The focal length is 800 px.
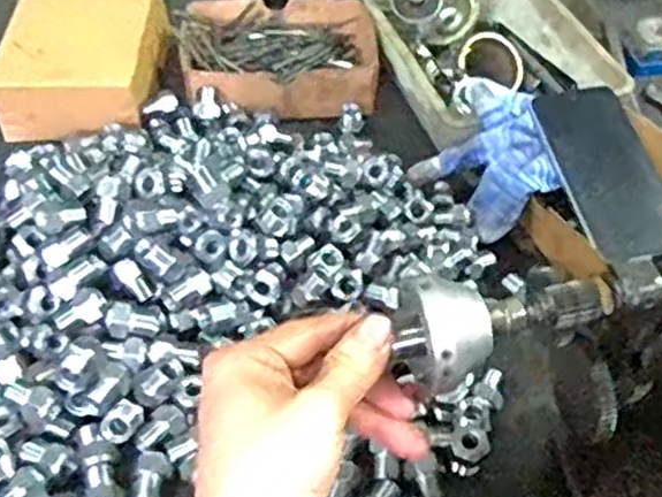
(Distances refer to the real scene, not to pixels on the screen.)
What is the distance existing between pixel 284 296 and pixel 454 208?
6.28 inches

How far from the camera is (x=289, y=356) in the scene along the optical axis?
33.8 cm

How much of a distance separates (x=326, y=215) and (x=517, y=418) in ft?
0.657

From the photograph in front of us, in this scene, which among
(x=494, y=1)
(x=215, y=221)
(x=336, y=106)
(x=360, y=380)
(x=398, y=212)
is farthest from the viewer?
(x=494, y=1)

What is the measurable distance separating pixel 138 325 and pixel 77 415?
0.207 feet

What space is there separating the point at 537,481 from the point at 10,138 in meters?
0.506

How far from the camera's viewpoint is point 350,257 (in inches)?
22.59

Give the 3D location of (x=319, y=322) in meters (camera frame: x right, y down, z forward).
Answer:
(-0.005, 0.032, 0.352)

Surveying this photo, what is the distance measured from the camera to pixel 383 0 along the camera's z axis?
0.769m

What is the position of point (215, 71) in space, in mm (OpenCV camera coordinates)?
(-97, -150, 695)

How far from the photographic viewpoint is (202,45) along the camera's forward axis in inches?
28.70

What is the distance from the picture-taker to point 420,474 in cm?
46.3

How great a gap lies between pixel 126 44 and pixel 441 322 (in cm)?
47.1

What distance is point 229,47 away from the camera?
2.451ft

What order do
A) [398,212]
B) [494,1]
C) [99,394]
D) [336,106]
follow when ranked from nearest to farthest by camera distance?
[99,394] < [398,212] < [336,106] < [494,1]

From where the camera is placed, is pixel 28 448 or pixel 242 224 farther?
pixel 242 224

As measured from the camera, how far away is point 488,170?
0.614 meters

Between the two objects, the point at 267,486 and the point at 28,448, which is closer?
the point at 267,486

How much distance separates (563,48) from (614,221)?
227mm

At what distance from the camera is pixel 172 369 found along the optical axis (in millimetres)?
492

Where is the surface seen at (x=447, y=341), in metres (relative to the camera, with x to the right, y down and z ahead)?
(0.049, 0.039, 0.334)

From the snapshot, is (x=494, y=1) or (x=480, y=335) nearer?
(x=480, y=335)

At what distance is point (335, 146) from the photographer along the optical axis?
673mm
